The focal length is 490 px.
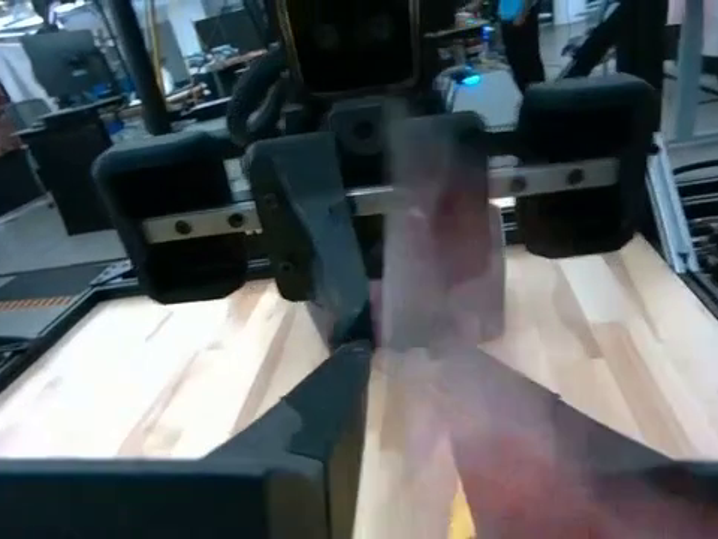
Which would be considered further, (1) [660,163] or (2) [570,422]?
(1) [660,163]

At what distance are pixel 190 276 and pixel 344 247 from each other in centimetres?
9.4

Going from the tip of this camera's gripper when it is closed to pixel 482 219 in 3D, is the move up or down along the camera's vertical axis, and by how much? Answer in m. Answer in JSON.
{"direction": "up", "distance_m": 0.036}

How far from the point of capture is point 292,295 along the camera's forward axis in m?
0.17

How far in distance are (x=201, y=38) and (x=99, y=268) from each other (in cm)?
260.6

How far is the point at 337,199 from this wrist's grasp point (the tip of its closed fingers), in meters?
0.06

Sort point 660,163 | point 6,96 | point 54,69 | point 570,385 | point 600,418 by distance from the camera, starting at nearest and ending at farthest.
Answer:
1. point 600,418
2. point 570,385
3. point 660,163
4. point 54,69
5. point 6,96

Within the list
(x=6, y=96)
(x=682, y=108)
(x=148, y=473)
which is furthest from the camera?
(x=6, y=96)

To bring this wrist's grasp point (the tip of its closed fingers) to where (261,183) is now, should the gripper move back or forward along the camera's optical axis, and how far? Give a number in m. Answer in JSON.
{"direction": "forward", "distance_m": 0.044}

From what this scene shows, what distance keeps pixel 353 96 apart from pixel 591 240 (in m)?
0.10

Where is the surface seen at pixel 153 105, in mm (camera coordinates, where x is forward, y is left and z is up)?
(1007, 428, 340)

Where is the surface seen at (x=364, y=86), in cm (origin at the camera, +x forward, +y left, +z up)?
(18.0, -0.2, 6.8)

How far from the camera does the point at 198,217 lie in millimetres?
174

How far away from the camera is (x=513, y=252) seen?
1.866 feet

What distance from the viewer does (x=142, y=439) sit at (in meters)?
0.42

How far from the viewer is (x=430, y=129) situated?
14.4cm

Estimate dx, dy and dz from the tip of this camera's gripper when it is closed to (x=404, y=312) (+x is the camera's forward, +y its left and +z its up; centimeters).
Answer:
(0.9, 0.0, 1.0)

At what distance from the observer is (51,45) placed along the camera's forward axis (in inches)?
152.15

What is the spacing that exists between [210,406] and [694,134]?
11.899 feet

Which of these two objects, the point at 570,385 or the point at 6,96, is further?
the point at 6,96

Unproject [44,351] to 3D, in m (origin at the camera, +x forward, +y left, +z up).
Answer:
(0.601, 0.393, -0.102)

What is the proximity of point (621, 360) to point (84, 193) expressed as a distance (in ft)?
14.72

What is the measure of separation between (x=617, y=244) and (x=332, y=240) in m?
0.11

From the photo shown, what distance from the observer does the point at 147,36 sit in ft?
3.16

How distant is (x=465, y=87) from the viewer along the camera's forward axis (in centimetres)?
121.5

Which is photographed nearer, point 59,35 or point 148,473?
point 148,473

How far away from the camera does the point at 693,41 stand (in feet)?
9.20
